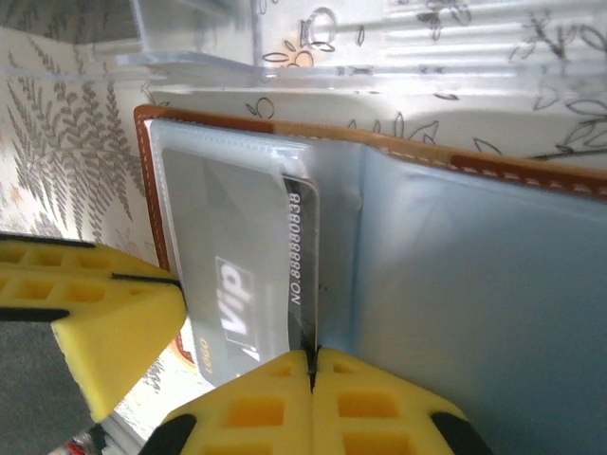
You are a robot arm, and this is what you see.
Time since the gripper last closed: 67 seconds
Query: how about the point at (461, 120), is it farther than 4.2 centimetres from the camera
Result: Yes.
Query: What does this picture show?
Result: It shows a yellow gripper close to an open, brown-edged card holder with a grey VIP card inside, set against a leaf-patterned background.
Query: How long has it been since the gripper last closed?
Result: 67 seconds
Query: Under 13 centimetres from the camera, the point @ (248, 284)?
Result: Yes.
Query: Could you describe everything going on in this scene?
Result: Yellow gripper fingers with black edges are reaching towards an open card holder with brown stitched edging, which has a grey card in one of its clear sleeves. Around it are clear plastic pieces and a white surface printed with leaves and flowers, and a dark grey area shows at the lower left.
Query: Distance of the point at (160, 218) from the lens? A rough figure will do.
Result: 12 centimetres.
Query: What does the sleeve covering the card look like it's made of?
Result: Clear, flexible plastic
